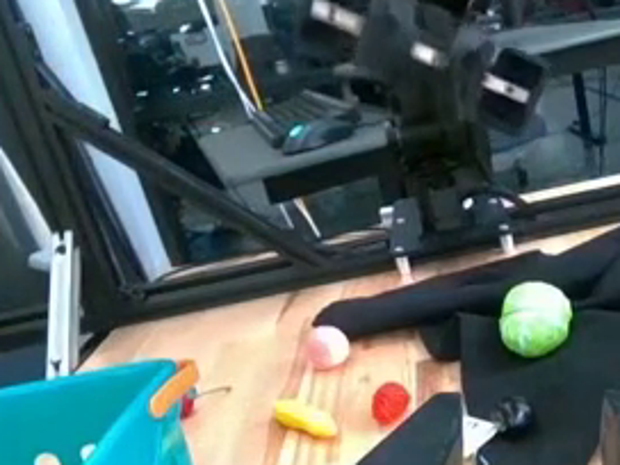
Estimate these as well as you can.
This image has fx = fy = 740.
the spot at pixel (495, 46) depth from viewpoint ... 565 millimetres
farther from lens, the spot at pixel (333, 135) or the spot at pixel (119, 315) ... The spot at pixel (333, 135)
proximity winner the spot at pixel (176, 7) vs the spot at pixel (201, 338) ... The spot at pixel (201, 338)
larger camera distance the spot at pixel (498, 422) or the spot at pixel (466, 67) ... The spot at pixel (466, 67)
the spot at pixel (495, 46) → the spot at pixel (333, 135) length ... 698 millimetres
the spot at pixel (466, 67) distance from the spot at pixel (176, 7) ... 3522 millimetres
